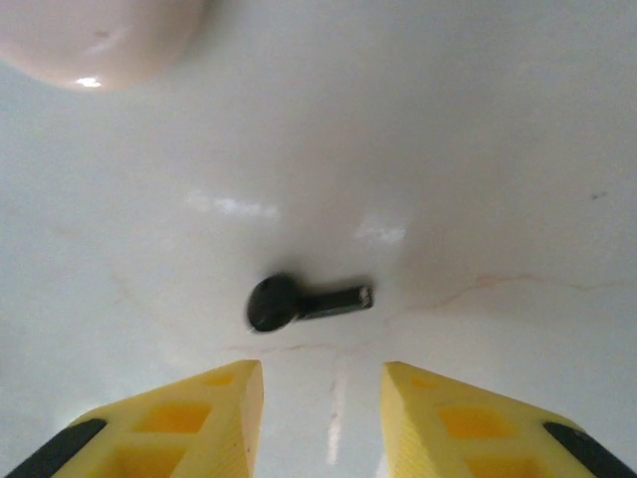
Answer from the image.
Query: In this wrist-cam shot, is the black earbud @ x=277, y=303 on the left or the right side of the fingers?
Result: left
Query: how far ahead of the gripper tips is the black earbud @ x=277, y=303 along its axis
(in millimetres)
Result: 12
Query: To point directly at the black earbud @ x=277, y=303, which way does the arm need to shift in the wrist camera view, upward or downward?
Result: up
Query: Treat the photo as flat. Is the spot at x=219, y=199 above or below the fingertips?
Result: above
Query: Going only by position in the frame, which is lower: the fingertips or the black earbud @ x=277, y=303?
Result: the fingertips
